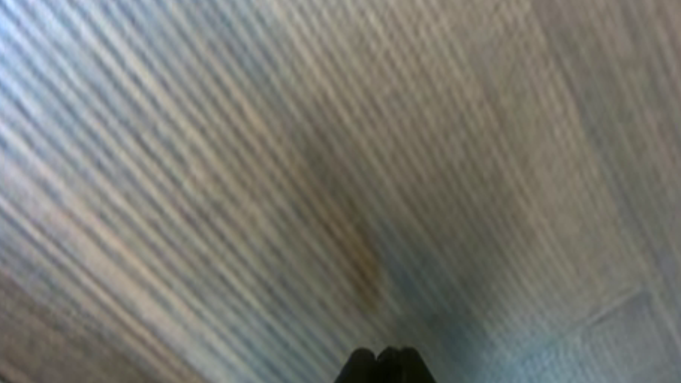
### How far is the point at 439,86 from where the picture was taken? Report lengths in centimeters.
Looks like 9.2cm.

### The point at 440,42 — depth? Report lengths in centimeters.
The point at 440,42 sits about 8.9cm away.

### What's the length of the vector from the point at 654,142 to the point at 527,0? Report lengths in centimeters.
Roughly 4.5cm.

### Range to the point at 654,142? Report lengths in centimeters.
Maybe 10.3cm.

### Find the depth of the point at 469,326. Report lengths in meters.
Roughly 0.112m from the viewpoint.

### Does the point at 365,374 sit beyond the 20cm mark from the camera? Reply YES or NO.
NO

